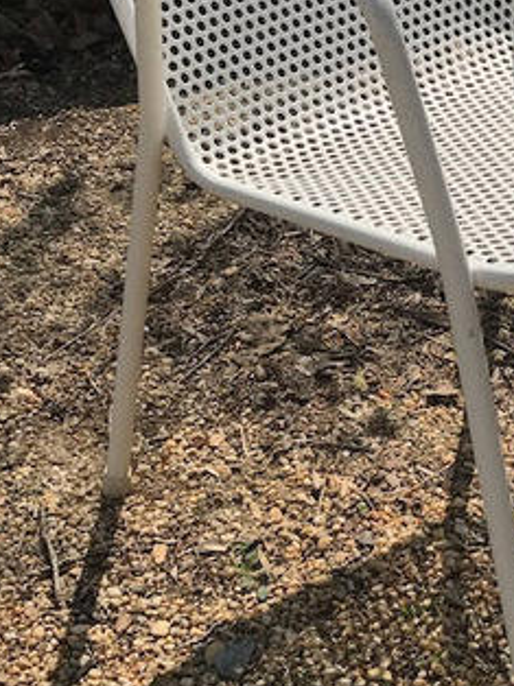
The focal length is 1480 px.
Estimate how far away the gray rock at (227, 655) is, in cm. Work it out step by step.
Edge pixels: (203, 654), (255, 654)
Real size ≈ 6.4 cm
Size in the image = 255 - 203 = 52 px
Depth = focal length × real size / size in the image = 1480 × 6.4 / 52 = 182.2 cm
